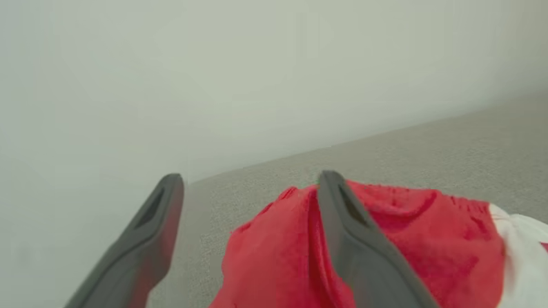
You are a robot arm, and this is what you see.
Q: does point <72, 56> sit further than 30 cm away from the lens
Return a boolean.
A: true
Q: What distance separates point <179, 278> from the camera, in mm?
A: 270
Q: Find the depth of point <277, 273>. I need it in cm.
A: 13
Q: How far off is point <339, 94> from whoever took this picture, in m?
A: 0.57
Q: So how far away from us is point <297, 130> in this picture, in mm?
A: 578
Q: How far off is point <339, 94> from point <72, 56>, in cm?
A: 39
